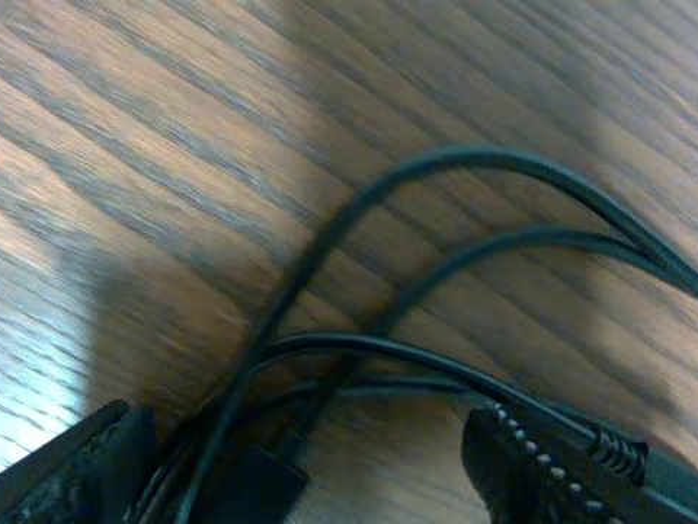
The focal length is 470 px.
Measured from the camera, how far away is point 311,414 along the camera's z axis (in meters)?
0.102

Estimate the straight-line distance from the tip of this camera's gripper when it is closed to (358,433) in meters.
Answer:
0.015

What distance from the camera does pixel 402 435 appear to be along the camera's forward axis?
0.352ft

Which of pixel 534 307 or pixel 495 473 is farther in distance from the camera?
pixel 534 307

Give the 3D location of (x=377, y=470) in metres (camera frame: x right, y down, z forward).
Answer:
(0.006, 0.047, 0.106)

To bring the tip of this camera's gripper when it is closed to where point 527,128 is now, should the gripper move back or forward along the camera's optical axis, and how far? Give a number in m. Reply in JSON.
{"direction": "forward", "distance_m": 0.019}

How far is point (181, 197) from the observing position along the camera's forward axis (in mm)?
97

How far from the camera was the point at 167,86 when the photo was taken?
0.097 meters

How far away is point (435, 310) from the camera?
0.109 meters

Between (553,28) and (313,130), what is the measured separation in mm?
63

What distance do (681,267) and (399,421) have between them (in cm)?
7.9

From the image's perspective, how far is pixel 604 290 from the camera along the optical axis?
0.388 feet

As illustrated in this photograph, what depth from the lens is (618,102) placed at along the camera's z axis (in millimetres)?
119

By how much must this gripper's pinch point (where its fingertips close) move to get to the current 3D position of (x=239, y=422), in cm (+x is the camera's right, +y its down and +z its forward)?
(-1.5, 0.0, 0.5)

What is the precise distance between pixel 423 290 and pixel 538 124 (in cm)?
4.8

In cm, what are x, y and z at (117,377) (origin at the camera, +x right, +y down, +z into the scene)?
(-4.8, 2.4, 9.4)

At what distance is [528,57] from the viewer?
0.114 m

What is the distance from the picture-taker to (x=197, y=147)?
9.8 centimetres

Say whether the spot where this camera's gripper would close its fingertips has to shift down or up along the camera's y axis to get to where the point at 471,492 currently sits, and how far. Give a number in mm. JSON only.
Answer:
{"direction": "down", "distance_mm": 19}

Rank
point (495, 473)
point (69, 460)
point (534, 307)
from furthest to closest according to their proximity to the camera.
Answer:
point (534, 307) > point (495, 473) > point (69, 460)

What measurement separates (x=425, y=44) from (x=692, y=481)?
117 millimetres

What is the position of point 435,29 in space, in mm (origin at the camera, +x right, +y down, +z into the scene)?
(19, -53, 109)

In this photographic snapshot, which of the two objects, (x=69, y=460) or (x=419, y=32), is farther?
(x=419, y=32)

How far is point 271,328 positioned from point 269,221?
0.90 inches

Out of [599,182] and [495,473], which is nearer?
[495,473]

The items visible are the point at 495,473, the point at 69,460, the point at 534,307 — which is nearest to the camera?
the point at 69,460

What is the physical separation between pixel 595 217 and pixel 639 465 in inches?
2.22
